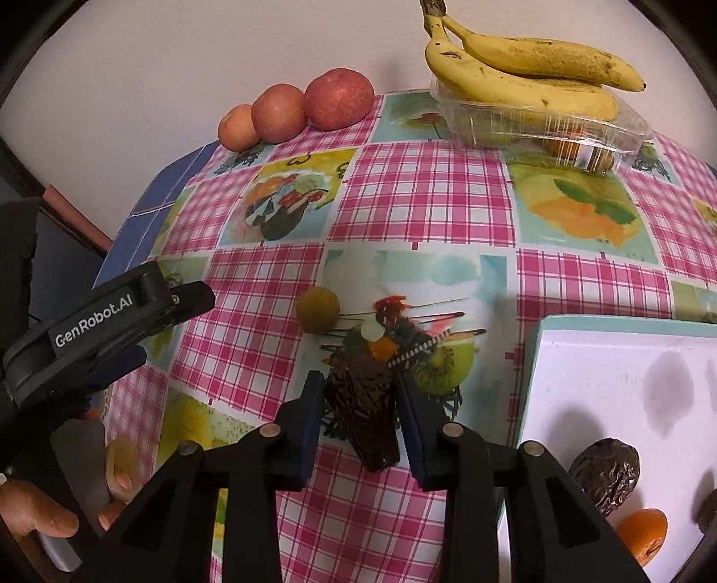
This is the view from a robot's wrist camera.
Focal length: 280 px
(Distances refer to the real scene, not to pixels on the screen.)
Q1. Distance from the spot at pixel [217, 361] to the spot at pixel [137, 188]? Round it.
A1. about 29 inches

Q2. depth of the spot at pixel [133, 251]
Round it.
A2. about 13 inches

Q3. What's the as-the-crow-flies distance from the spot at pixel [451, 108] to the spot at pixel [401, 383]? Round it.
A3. about 7 inches

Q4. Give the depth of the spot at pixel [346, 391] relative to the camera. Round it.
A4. about 4 inches

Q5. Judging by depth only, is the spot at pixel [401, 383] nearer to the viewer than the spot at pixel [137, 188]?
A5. yes

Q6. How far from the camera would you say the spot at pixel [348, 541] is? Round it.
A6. about 4 inches

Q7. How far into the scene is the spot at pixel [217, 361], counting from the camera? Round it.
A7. about 7 inches

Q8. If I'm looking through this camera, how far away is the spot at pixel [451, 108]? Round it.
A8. about 6 inches

